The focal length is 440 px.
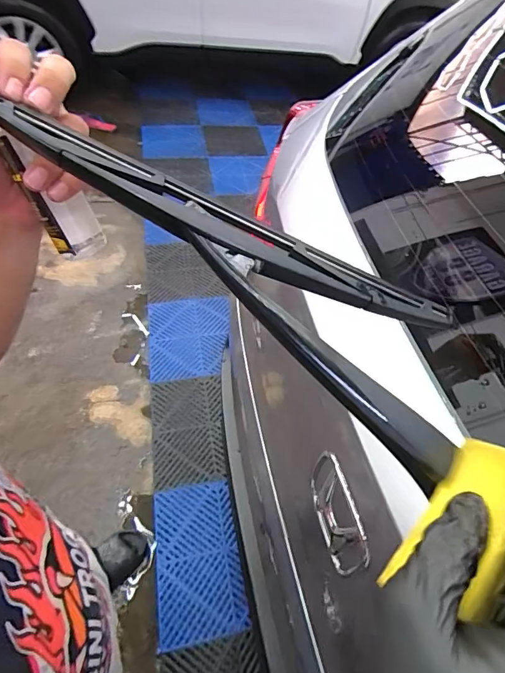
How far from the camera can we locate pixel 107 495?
1.523 metres

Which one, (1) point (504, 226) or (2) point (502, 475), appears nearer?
(2) point (502, 475)

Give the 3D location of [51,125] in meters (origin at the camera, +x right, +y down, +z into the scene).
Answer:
(-0.115, -0.121, 0.245)

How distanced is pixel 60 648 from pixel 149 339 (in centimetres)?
160.7

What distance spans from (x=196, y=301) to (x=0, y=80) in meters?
1.811

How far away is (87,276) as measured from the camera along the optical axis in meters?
2.147

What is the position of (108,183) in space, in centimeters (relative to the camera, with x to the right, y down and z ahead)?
(-8.0, -8.6, 24.1)

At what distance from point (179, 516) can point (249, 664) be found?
0.423 metres

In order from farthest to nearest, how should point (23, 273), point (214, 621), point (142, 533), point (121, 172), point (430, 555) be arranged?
point (142, 533)
point (214, 621)
point (23, 273)
point (121, 172)
point (430, 555)

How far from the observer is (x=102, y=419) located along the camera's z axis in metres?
1.694

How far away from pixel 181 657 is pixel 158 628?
0.301 feet

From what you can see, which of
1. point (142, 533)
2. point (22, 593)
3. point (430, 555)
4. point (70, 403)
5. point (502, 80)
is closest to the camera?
point (430, 555)

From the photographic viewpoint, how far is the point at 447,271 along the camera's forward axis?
137.1 cm

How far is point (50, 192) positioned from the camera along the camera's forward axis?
28.6 centimetres

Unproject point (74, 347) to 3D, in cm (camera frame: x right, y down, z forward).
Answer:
(-74.1, 3.2, 189.4)

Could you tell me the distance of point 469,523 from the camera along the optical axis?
0.206 metres

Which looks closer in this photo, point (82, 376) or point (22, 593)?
point (22, 593)

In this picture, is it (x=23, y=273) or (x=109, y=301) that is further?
(x=109, y=301)

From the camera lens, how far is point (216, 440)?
162.5 cm

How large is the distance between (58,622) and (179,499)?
3.984 feet

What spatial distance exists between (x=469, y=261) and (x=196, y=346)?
3.657 feet

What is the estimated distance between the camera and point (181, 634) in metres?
1.297

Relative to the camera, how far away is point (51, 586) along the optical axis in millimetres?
355
